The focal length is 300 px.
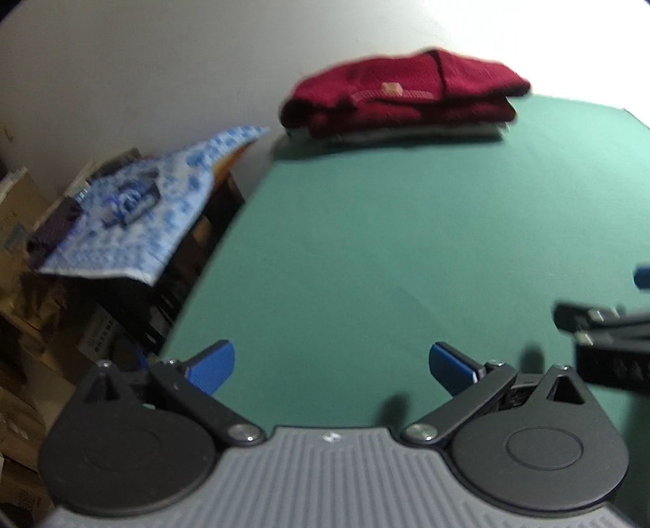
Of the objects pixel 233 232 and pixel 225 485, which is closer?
pixel 225 485

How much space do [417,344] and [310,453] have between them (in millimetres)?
136

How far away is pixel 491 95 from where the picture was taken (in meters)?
0.281

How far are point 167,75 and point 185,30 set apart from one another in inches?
5.19

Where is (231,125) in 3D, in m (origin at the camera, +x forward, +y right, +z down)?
(0.664, -0.255, -0.361)

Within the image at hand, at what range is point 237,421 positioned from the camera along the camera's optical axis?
0.211 feet

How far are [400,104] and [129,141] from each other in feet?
2.704

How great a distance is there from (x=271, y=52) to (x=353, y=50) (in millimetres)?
177

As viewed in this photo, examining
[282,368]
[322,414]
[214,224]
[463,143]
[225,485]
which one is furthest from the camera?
[214,224]

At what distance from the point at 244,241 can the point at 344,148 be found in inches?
7.74

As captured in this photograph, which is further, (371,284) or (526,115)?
(526,115)

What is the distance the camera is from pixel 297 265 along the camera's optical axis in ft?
0.818

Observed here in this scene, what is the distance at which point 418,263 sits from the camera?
8.76 inches

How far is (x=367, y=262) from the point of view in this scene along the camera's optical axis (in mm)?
235

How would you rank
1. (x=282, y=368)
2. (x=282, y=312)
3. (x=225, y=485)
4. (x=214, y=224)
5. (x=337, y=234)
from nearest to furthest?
(x=225, y=485) < (x=282, y=368) < (x=282, y=312) < (x=337, y=234) < (x=214, y=224)

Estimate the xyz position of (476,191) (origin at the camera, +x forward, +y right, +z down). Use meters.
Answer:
(0.271, 0.141, -0.079)

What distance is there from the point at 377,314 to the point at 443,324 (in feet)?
0.145

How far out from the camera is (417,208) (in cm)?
26.8

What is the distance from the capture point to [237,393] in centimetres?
17.9

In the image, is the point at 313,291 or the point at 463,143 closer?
the point at 313,291

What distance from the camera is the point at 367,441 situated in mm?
59

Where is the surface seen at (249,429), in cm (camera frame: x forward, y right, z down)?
(6.2, -2.0, 3.7)

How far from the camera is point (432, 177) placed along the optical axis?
300 millimetres
